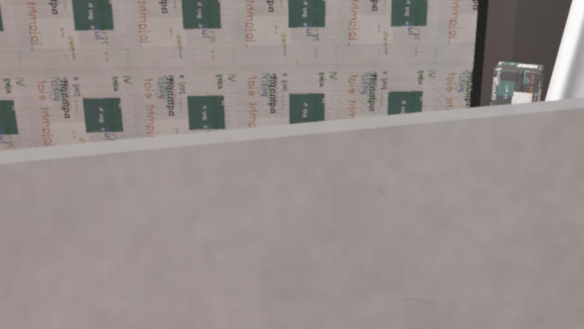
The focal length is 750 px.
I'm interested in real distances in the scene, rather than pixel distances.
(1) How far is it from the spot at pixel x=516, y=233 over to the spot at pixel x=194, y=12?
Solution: Around 313 mm.
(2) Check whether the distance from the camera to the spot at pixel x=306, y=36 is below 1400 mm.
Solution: Yes.
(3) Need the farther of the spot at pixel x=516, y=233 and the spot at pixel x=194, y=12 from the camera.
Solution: The spot at pixel x=194, y=12.
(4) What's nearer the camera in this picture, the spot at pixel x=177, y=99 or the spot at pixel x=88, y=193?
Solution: The spot at pixel x=88, y=193.
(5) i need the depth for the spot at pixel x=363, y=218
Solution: Around 411 mm.
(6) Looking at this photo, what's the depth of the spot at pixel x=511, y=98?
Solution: Around 1124 mm.
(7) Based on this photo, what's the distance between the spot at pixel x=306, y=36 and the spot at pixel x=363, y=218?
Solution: Around 249 mm.
